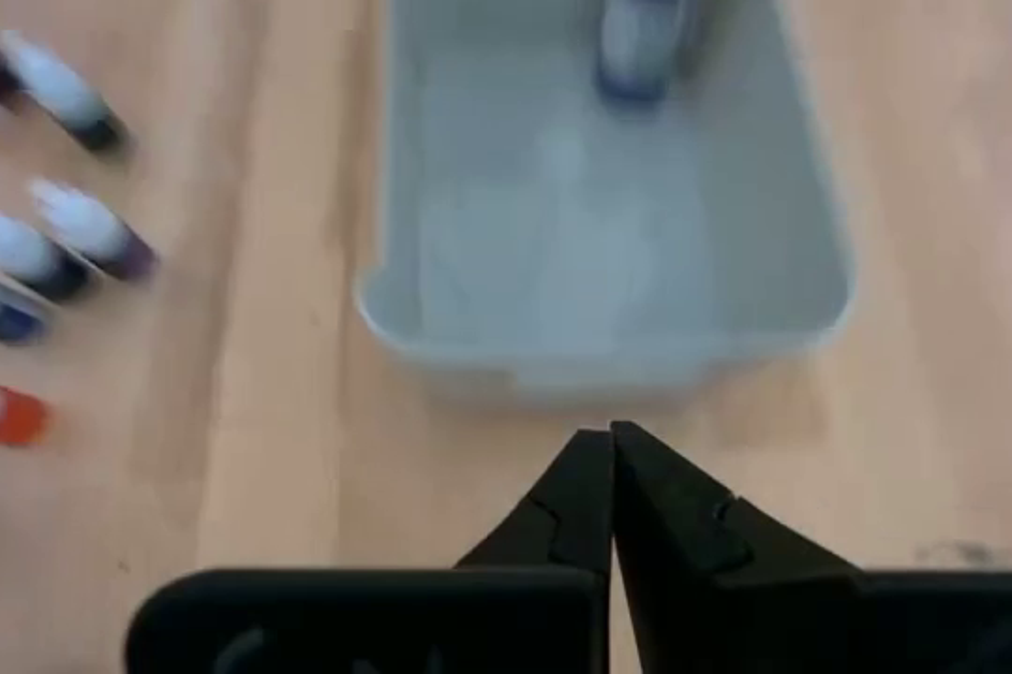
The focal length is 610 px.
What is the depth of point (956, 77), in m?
0.309
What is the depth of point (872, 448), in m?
0.237
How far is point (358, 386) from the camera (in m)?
0.231
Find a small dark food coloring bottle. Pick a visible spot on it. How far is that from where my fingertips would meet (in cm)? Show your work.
Where the fingertips would meet: at (609, 444), depth ≈ 10.9 cm
Small dark food coloring bottle: at (90, 231), depth ≈ 20.9 cm
Forward = object depth − fingertip depth = 20.9 − 10.9 = 10.0 cm
Right of the fingertips ≈ -17.0 cm
Down from the fingertips ≈ -5.6 cm
Distance = √(forward² + right² + down²) = √(10.0² + (-17.0)² + (-5.6)²) = 20.5 cm
